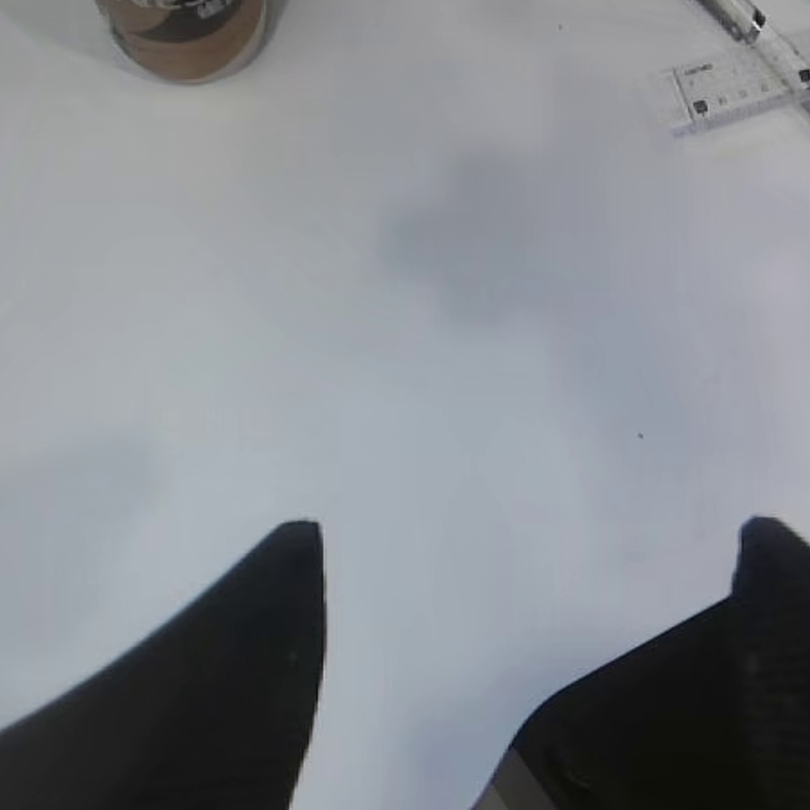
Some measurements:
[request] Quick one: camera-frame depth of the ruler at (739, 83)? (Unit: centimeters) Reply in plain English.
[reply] Roughly 37.4 cm from the viewpoint.
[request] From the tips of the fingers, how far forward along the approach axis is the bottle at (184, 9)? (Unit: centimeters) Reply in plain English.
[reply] Around 20.3 cm forward.
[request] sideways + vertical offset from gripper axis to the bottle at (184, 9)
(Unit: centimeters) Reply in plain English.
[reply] The sideways and vertical offset from the gripper's axis to the bottle at (184, 9) is 10.9 cm to the left and 7.2 cm up.
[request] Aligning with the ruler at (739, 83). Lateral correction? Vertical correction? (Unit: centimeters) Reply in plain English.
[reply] Correction is 9.1 cm to the right and 4.3 cm up.
